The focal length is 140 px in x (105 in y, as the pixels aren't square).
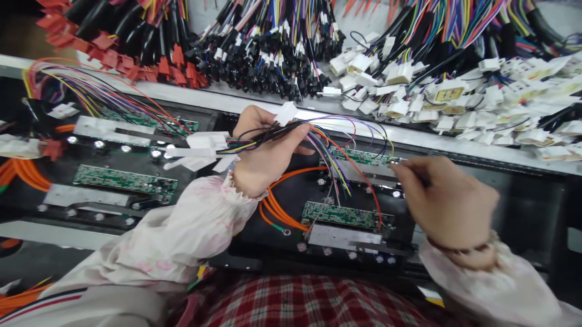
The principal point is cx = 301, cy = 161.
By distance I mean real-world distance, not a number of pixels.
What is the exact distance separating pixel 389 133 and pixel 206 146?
0.931ft

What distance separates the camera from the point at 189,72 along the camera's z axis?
238 mm

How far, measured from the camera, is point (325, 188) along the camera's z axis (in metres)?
0.249

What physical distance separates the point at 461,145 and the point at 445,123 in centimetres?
8.5

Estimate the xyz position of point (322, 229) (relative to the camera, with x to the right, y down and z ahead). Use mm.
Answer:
(32, 137, 217)

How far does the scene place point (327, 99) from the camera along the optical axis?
0.289 metres

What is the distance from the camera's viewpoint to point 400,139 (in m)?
0.259

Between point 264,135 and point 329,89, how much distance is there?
0.610 feet

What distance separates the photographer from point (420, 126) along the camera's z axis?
0.299 m

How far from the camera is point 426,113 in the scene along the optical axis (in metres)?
0.229

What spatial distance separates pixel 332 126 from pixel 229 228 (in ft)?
0.799

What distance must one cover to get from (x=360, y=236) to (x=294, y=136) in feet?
0.730

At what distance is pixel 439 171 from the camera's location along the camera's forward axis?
0.455 ft

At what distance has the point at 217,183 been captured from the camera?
15.4 centimetres

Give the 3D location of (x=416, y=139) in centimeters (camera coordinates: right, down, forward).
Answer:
(20.8, -5.5, 25.9)

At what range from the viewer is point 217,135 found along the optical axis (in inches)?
4.60

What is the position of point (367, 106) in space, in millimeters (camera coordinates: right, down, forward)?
(121, -137, 264)

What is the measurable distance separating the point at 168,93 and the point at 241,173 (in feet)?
0.871
